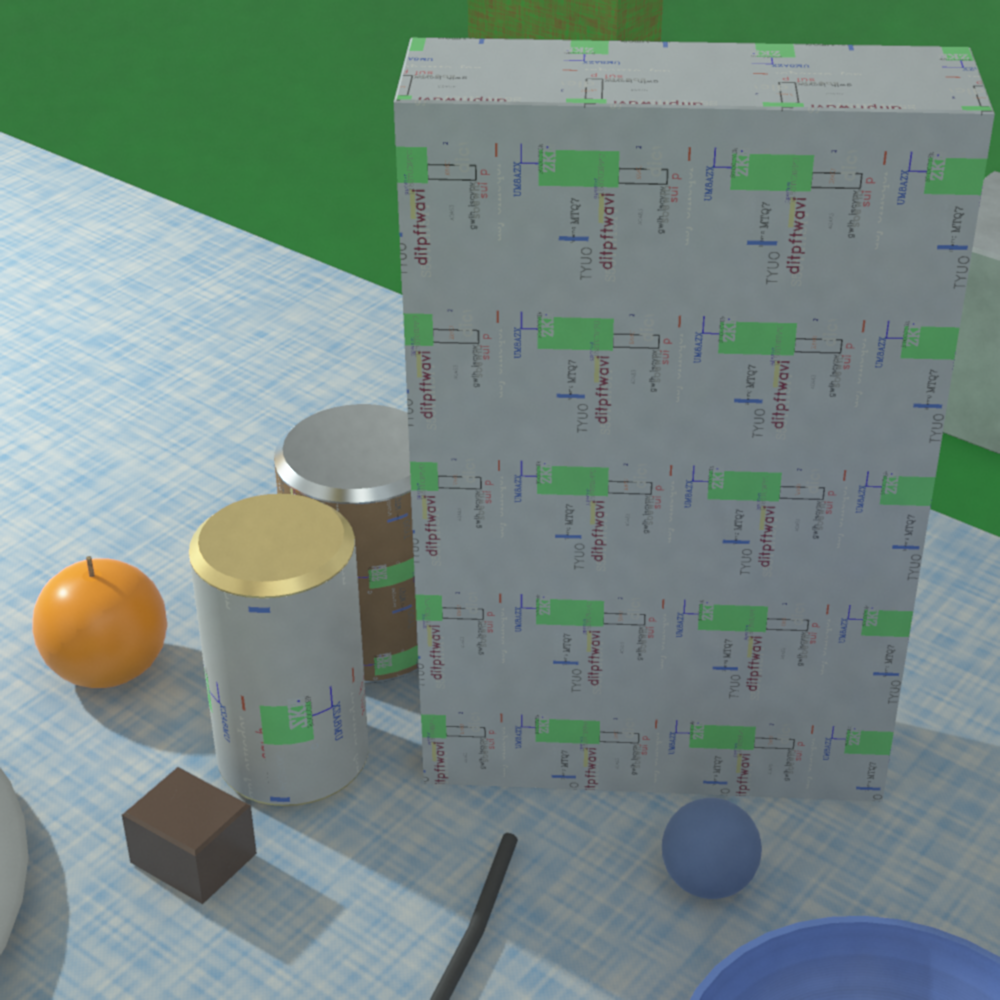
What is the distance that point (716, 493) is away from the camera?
69.1 centimetres

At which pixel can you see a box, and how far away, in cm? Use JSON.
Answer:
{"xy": [676, 400], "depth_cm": 66.7}

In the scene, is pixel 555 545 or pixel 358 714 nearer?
pixel 555 545

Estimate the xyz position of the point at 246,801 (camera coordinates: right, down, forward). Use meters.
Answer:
(-0.108, 0.129, 0.784)

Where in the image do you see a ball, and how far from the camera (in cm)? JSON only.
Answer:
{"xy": [711, 848], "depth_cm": 71.4}

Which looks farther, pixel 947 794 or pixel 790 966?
pixel 947 794

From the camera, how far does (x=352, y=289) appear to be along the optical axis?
113.8cm

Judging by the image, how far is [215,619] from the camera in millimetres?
725

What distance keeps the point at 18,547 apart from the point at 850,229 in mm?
488

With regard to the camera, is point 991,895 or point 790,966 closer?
point 790,966

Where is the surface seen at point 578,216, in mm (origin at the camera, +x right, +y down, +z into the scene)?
(27, -97, 626)

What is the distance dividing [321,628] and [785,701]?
191 mm

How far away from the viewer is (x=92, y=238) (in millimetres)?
1194

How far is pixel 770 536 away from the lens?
2.300 feet

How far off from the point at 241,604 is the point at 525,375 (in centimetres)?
14.7

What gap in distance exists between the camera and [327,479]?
2.575 feet

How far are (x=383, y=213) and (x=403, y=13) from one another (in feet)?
2.42

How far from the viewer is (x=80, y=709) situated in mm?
831

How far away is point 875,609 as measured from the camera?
719 mm
